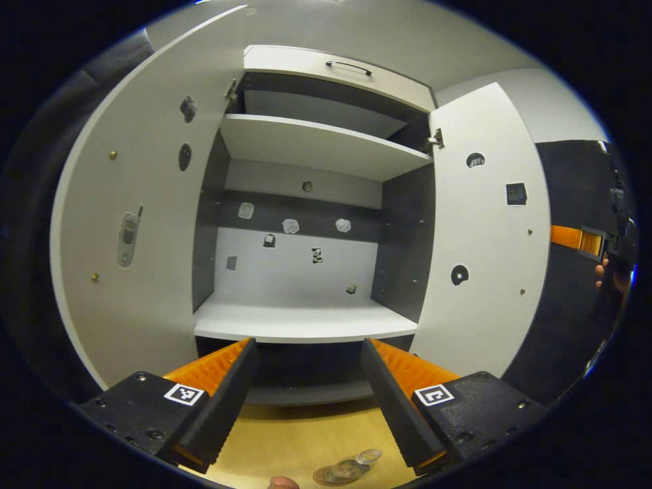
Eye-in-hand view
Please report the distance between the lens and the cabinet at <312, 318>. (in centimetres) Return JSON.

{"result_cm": 43.9}

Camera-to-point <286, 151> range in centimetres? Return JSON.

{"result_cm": 49.6}

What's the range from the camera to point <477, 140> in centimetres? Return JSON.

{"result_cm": 29.9}

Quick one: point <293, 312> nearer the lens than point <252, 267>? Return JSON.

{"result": true}

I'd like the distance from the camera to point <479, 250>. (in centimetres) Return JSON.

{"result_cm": 30.1}

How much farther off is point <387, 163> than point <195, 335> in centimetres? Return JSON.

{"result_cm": 22.0}

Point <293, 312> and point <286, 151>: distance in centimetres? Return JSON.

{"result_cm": 44.8}

